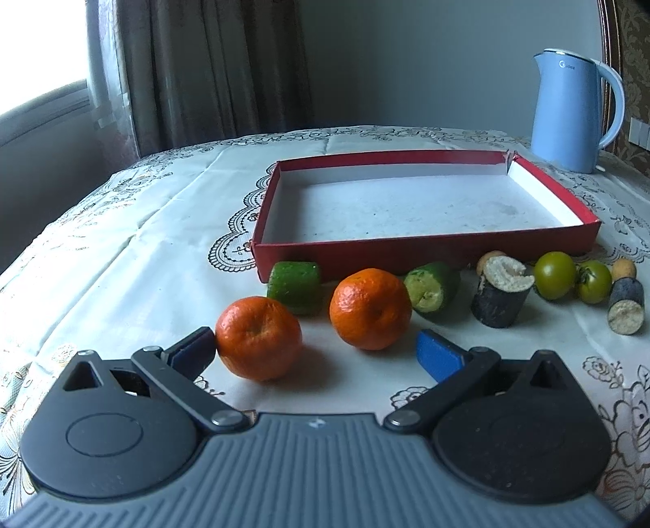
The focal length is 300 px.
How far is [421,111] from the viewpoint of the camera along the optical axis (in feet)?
3.546

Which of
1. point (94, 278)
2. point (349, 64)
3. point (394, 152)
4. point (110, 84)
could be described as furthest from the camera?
point (349, 64)

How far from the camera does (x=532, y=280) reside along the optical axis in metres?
0.145

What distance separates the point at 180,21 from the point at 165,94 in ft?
0.807

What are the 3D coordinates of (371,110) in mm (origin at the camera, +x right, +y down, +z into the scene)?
(228, -623, 1160)

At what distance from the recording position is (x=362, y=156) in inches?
13.47

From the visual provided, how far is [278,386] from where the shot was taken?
0.146 metres

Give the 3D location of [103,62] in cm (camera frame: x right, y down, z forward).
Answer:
(-57.6, -52.8, 53.3)

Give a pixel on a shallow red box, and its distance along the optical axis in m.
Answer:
(425,248), 0.191 m

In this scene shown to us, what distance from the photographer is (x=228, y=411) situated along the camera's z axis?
0.211 ft

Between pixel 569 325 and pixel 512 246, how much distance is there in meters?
0.074

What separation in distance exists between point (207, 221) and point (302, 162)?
0.425ft

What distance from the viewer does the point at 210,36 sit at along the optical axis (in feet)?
2.328

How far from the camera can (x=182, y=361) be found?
104 mm

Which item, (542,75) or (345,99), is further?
(345,99)

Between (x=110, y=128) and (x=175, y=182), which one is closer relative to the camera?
(x=175, y=182)

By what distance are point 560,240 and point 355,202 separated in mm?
204

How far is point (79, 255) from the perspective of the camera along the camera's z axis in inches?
11.07
